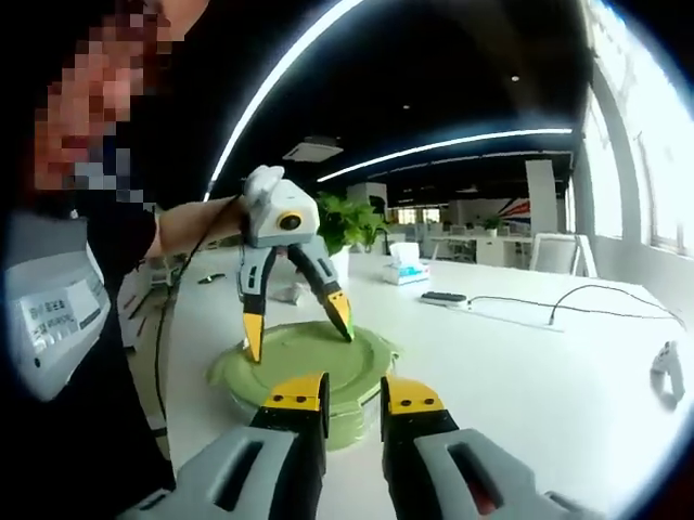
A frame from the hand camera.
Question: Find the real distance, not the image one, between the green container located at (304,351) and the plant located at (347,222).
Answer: 0.509m

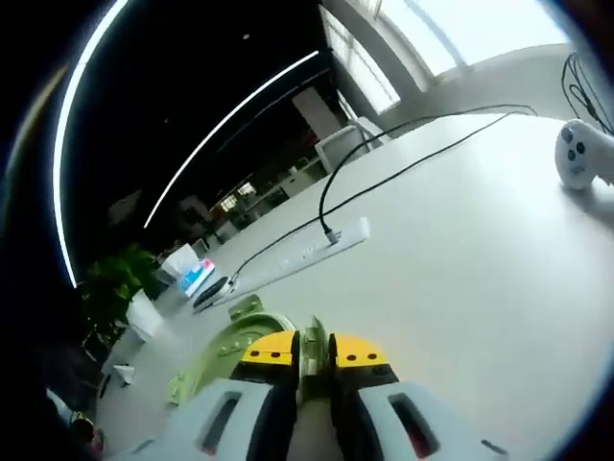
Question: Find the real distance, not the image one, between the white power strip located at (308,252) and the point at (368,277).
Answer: 0.130m

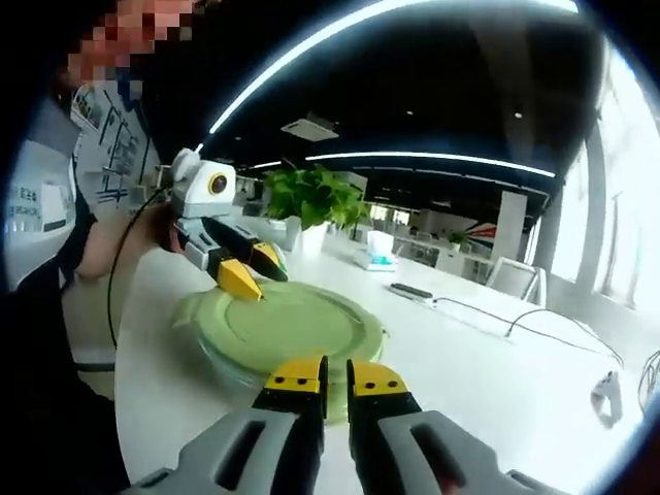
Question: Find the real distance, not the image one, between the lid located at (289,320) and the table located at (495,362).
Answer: 0.336m

